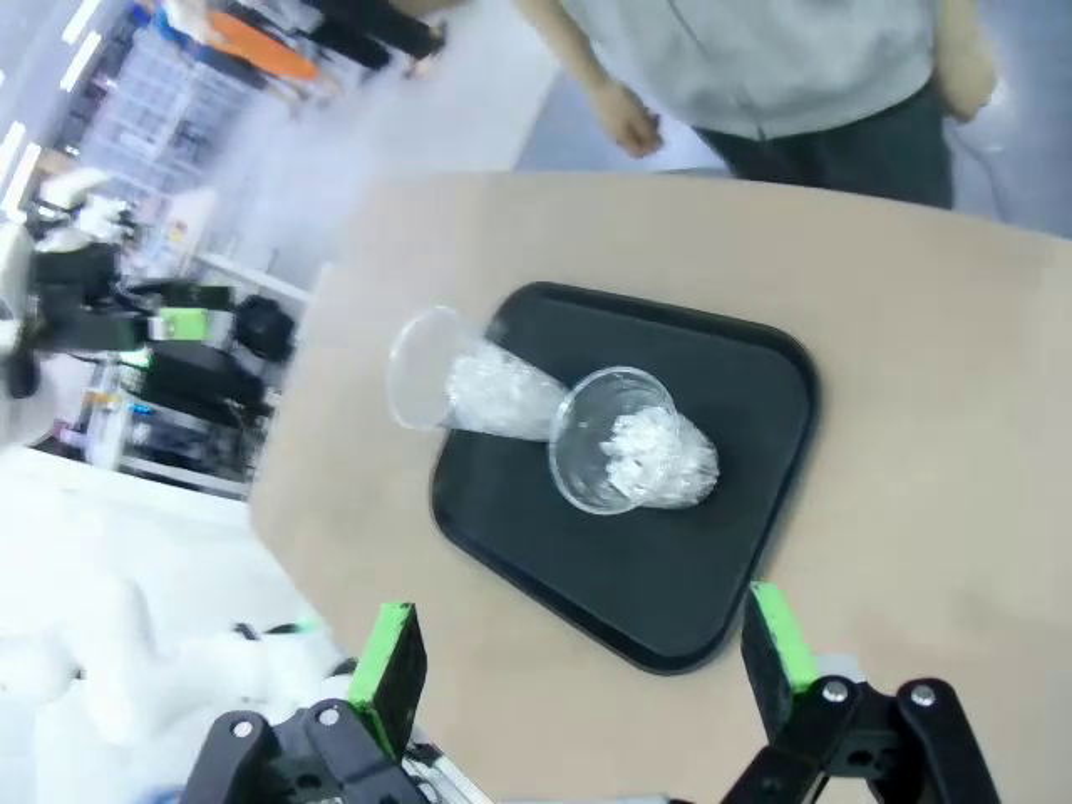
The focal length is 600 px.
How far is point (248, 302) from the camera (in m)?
2.777
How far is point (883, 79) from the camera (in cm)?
40.6
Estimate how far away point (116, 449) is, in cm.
216.6
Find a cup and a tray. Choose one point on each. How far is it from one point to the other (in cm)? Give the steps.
Cup: at (453, 381), depth ≈ 43.4 cm
Tray: at (654, 582), depth ≈ 43.4 cm
Gap in the image plane ≈ 21.1 cm
Depth gap = 43.4 - 43.4 = 0.0 cm
Distance = √(gap in the image plane² + depth gap²) = √(21.1² + 0.0²) = 21.1 cm
